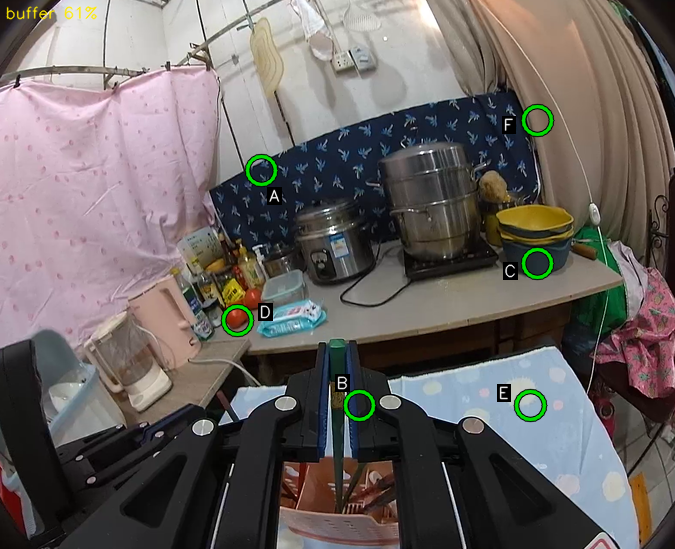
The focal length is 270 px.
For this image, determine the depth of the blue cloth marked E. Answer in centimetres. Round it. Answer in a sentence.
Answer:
The blue cloth marked E lies at roughly 30 cm from the camera.
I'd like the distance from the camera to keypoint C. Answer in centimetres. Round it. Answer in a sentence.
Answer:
The z-distance from the camera to keypoint C is 54 cm.
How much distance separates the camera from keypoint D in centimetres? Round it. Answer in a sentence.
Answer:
The distance between the lens and keypoint D is 83 cm.
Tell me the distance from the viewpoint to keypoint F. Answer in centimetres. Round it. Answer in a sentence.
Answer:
Along the camera's viewing axis, keypoint F is 64 cm out.
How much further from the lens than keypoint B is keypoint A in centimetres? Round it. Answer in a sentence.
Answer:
How much farther keypoint A is than keypoint B from the camera: 100 cm.
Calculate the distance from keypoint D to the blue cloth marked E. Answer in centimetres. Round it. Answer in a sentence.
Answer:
The distance of keypoint D from the blue cloth marked E is about 83 cm.
